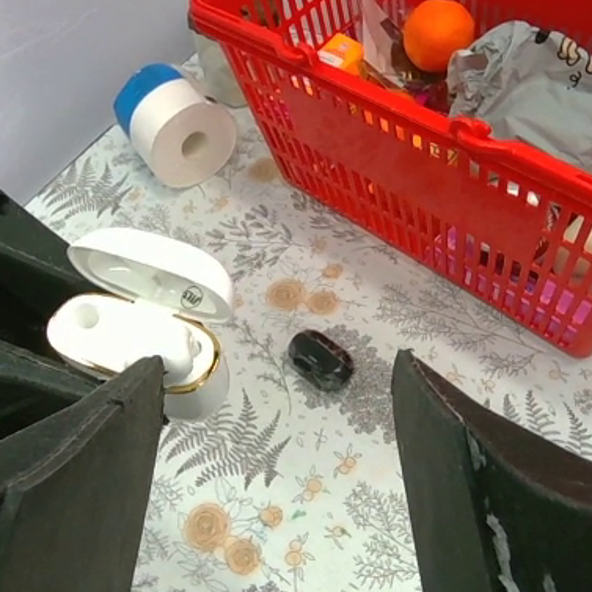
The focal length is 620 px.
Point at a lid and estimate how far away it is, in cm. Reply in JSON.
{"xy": [145, 267], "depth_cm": 17.0}
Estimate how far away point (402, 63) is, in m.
0.69
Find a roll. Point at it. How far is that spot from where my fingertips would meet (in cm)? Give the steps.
Where the fingertips would meet: pixel (277, 370), depth ≈ 14.9 cm
Roll: pixel (182, 134), depth ≈ 68.7 cm
Ahead = object depth − fingertip depth = 68.7 − 14.9 = 53.8 cm
Right of the fingertips ≈ -11.0 cm
Down from the fingertips ≈ -19.4 cm
Straight-line distance = √(ahead² + right² + down²) = √(53.8² + (-11.0)² + (-19.4)²) = 58.2 cm
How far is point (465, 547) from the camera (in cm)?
9.0
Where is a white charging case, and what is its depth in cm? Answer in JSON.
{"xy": [168, 288], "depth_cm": 17.7}
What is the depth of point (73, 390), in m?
0.17
